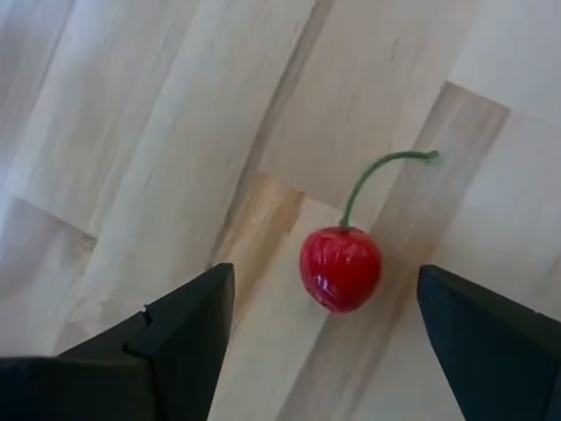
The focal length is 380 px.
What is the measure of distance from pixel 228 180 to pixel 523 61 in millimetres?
121

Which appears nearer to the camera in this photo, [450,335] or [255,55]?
[450,335]

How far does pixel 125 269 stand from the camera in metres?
0.167

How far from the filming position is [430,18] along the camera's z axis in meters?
0.144

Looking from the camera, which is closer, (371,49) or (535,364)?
(535,364)

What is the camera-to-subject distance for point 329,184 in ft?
0.488

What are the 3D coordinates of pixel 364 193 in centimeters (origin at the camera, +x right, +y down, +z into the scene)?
(3.2, -0.7, 14.6)

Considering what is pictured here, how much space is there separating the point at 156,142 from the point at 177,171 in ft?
0.055

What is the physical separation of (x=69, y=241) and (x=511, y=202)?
0.184m

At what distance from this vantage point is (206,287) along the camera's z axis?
8.8 cm

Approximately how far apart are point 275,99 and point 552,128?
10.4cm

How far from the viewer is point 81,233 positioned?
172 millimetres

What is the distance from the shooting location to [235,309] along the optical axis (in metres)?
0.153

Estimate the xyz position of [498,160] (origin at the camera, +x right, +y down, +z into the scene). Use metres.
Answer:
(0.080, -0.018, 0.135)

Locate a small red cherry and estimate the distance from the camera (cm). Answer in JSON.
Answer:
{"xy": [339, 268], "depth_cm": 11.9}

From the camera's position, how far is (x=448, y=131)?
0.140 meters

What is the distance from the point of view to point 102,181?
172 mm

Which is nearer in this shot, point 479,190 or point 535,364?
point 535,364
